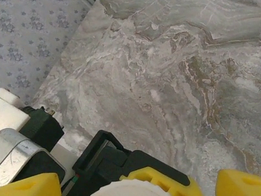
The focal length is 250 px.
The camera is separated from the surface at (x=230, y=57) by 38.9 cm.
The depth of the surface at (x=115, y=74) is 55.7 cm.
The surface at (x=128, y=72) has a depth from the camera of 53.1 cm.
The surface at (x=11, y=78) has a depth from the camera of 76.6 cm.
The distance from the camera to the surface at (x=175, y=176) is 14.6 cm.
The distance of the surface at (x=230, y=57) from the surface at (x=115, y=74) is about 25.4 cm.
